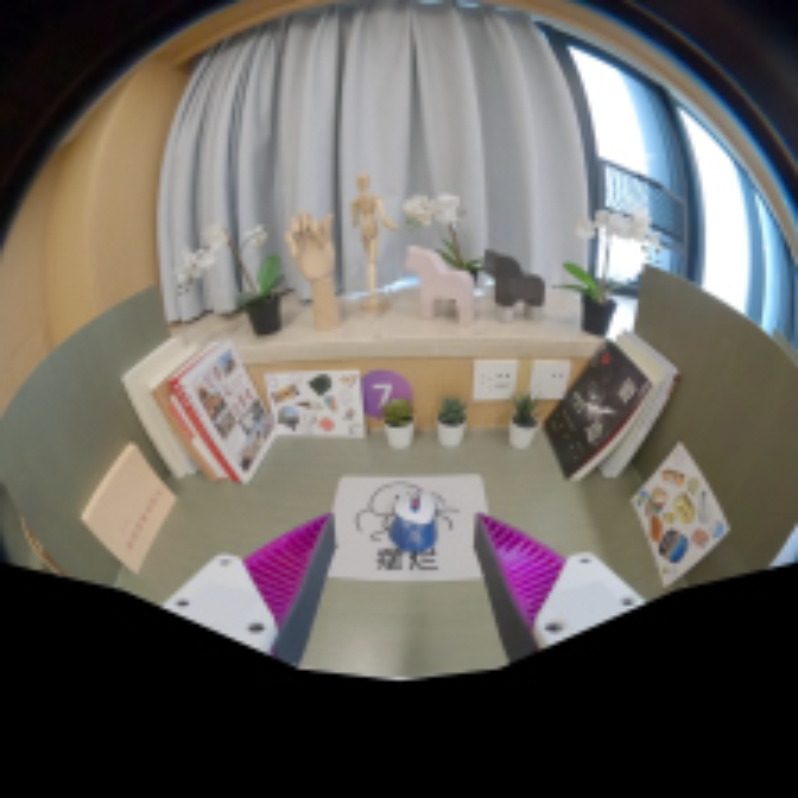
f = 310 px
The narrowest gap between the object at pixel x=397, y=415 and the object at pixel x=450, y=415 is 5.3 centimeters.
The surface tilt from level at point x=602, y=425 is 64°.
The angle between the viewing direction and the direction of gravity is 57°.
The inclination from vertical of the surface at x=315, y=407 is 9°.
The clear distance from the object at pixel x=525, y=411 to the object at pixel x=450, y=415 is 9.1 centimeters.
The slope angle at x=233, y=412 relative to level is 77°.
